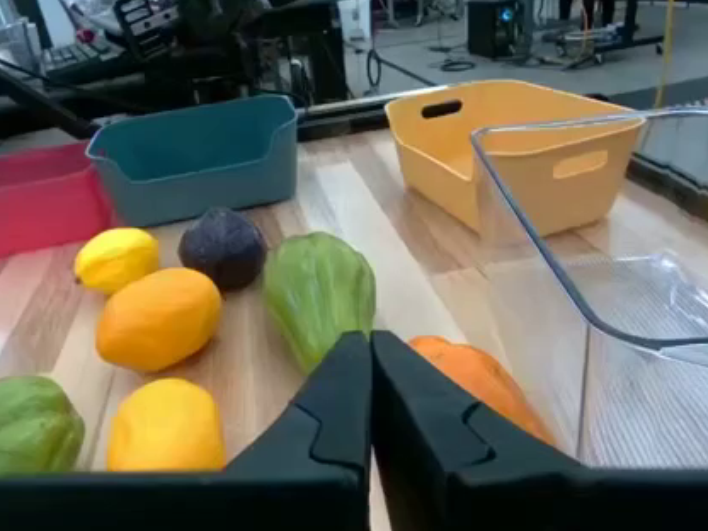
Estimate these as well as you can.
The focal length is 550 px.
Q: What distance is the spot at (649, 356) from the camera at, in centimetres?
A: Maybe 18.2 centimetres.
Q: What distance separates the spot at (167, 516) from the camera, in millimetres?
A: 35 millimetres, roughly.
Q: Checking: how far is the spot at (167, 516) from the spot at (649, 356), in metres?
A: That's roughly 0.181 metres.
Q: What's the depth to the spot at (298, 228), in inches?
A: It's about 19.7 inches away.
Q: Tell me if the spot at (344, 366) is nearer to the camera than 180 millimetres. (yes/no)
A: Yes.
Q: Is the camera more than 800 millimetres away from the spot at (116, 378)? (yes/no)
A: No.
